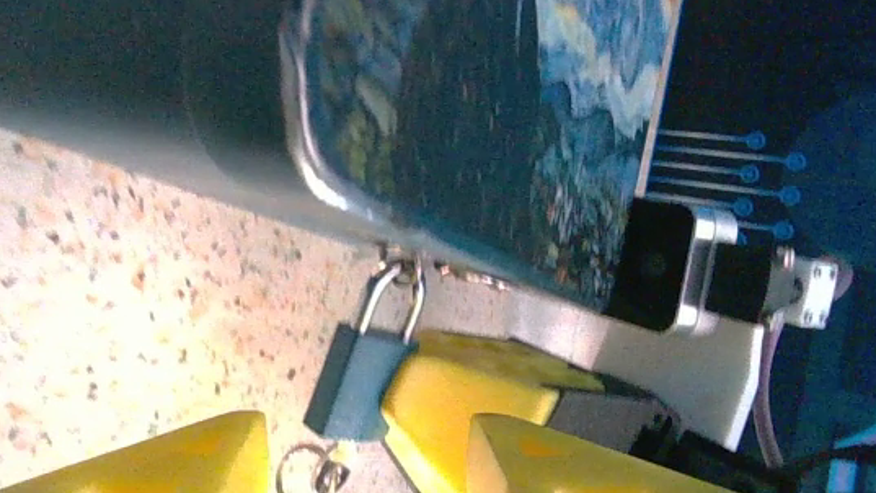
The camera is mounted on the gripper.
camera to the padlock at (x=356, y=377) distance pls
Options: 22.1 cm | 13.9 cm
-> 13.9 cm
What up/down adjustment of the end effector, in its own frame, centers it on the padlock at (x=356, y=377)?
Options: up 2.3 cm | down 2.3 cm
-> down 2.3 cm
